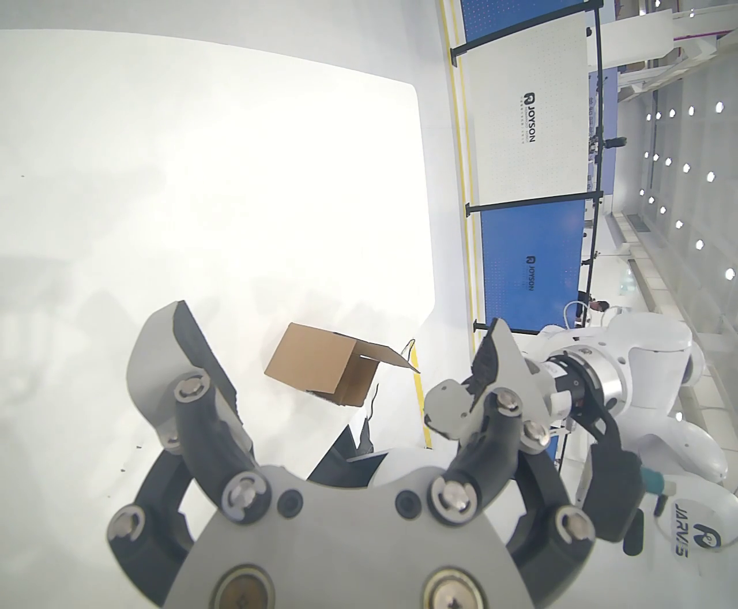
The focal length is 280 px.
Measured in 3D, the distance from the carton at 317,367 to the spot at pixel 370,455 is 645 millimeters.
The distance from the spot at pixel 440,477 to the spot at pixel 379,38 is 2224 millimeters.
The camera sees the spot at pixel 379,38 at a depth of 1548 millimeters.
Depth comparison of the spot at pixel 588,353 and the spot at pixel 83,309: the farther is the spot at pixel 588,353.
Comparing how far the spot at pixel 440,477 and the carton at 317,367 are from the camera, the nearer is the spot at pixel 440,477.
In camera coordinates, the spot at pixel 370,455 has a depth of 845 millimeters.
